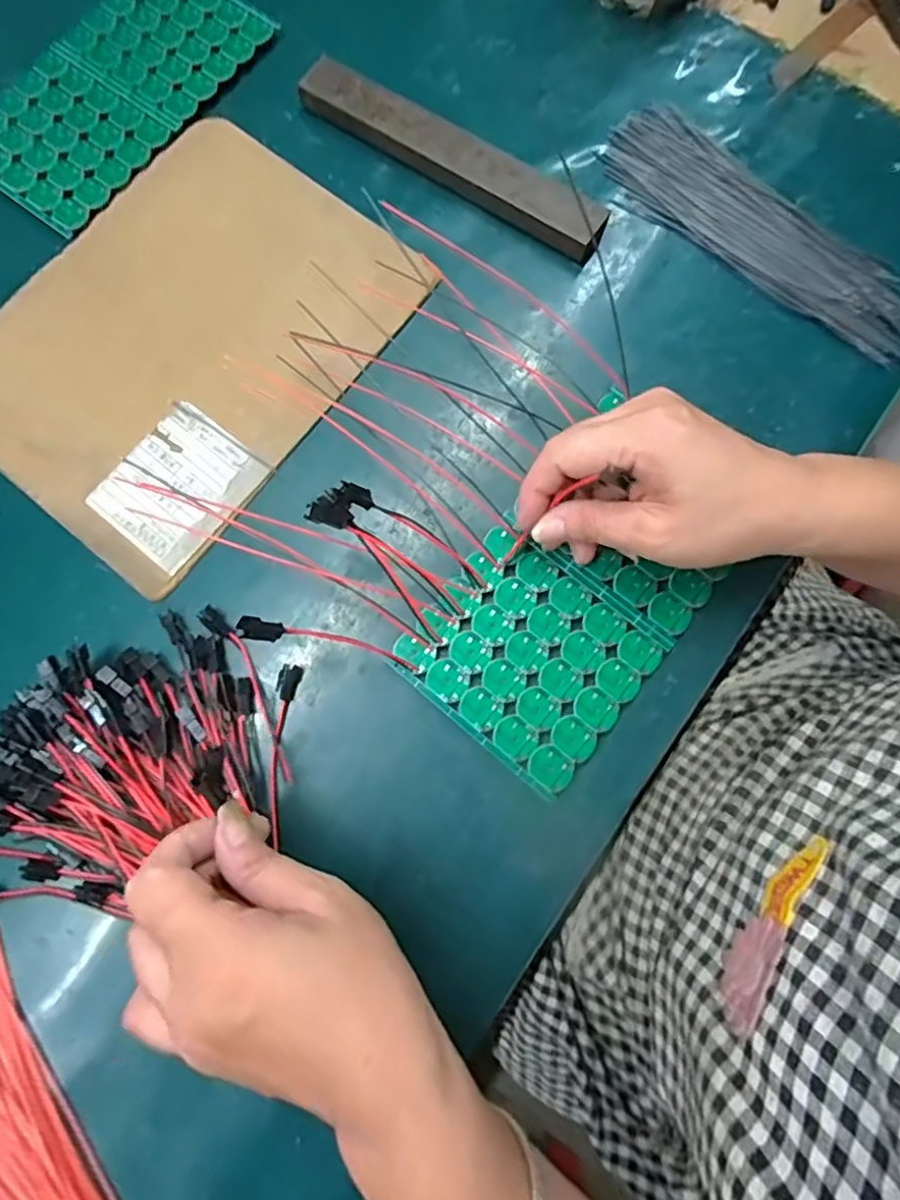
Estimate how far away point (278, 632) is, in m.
0.28
